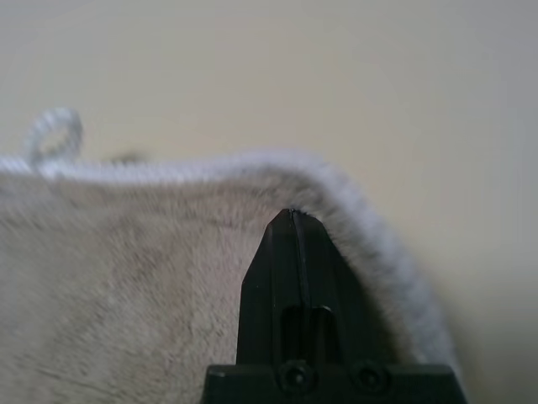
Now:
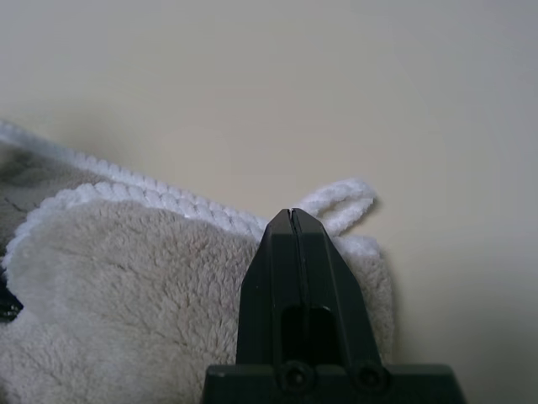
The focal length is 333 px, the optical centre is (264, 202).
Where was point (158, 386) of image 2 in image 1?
[76, 293]
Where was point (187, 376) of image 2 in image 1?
[98, 282]
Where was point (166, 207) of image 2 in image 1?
[83, 175]
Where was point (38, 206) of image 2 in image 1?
out of view
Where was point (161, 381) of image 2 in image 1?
[79, 289]
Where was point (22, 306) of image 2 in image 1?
out of view
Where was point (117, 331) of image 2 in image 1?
[46, 263]
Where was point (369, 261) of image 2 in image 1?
[232, 181]
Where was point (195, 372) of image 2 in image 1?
[103, 278]
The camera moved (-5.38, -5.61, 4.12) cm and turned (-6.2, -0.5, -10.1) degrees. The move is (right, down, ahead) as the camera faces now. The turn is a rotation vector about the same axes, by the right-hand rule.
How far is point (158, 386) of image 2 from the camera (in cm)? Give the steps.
Match in image 1: (76, 293)
Lens distortion: small
Without the rotation = (76, 293) rotated by (6.2, 0.5, 10.1) degrees = (74, 222)
Parallax in y = 222 - 386 = -164 px
Pixels from centre = 222 - 202 = 20 px
Depth = (focal length · move down - pixels from centre · move ahead) / parallax = (333 · (-5.61) - 20 · 4.12) / (-164) = (-1868.13 - 82.4) / (-164) = -1950.53 / (-164) = 11.9 cm
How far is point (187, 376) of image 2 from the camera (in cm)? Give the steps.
Match in image 1: (98, 282)
Lens distortion: small
Without the rotation = (98, 282) rotated by (6.2, 0.5, 10.1) degrees = (96, 215)
Parallax in y = 215 - 376 = -161 px
Pixels from centre = 215 - 202 = 13 px
Depth = (focal length · move down - pixels from centre · move ahead) / parallax = (333 · (-5.61) - 13 · 4.12) / (-161) = (-1868.13 - 53.56) / (-161) = -1921.69 / (-161) = 11.9 cm
